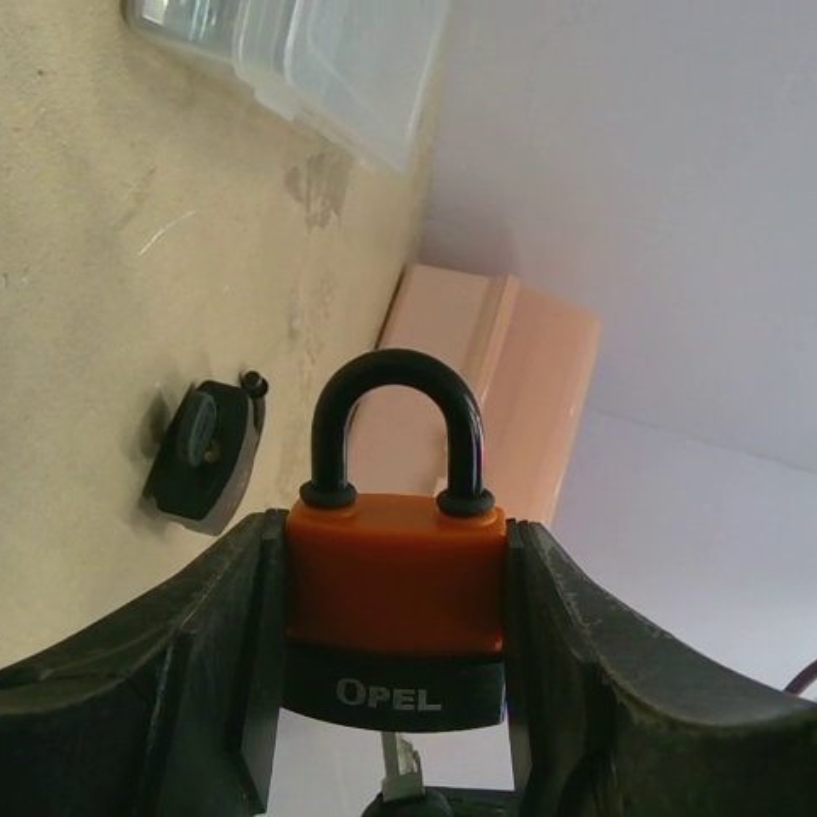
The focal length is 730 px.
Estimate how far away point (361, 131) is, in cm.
27.0
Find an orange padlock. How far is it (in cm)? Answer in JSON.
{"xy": [394, 557], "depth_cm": 12.5}
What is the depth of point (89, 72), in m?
0.176
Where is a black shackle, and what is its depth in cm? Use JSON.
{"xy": [388, 366], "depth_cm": 12.9}
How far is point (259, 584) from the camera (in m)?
0.112
